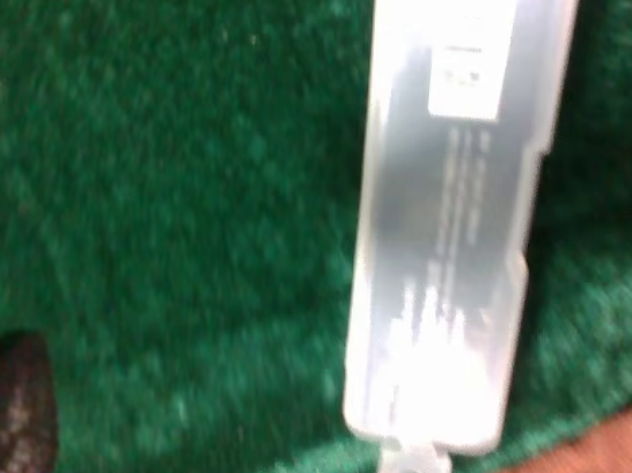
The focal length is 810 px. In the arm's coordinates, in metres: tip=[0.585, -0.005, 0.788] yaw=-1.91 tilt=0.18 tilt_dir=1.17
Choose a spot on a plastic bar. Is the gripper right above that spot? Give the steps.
Plastic bar: at (468, 147)
Going straight down, the gripper lands at: (397, 233)
Error right in the picture ≈ 0.013 m
Error up in the picture ≈ 0.020 m
Picture right, in the arm's axes = (cos(yaw), sin(yaw)) = (cos(-1.91), sin(-1.91)) = (-0.333, -0.943)
Picture up, in the arm's axes = (-sin(yaw), cos(yaw)) = (0.943, -0.333)
Move = error right × picture right + error up × picture up = 0.013 × (-0.333, -0.943) + 0.020 × (0.943, -0.333) = (0.015, -0.019) m
Target = tip + move = (0.585, -0.005) + (0.015, -0.019) = (0.600, -0.024) m
Length of the move = √(0.015² + (-0.019)²) = 0.024 m
Lined up (within 0.02 m)? 0.024 ≥ 0.02, so no
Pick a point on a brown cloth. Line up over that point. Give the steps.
Brown cloth: at (577, 466)
Going straight down, the gripper lands at: (397, 233)
Error right in the picture ≈ 0.042 m
Error up in the picture ≈ -0.062 m
Picture right, in the arm's axes = (cos(yaw), sin(yaw)) = (cos(-1.91), sin(-1.91)) = (-0.333, -0.943)
Picture up, in the arm's axes = (-sin(yaw), cos(yaw)) = (0.943, -0.333)
Move = error right × picture right + error up × picture up = 0.042 × (-0.333, -0.943) + (-0.062) × (0.943, -0.333) = (-0.072, -0.019) m
Target = tip + move = (0.585, -0.005) + (-0.072, -0.019) = (0.513, -0.024) m
Length of the move = √((-0.072)² + (-0.019)²) = 0.074 m
Lined up already (within 0.02 m)? 0.074 ≥ 0.02, so no
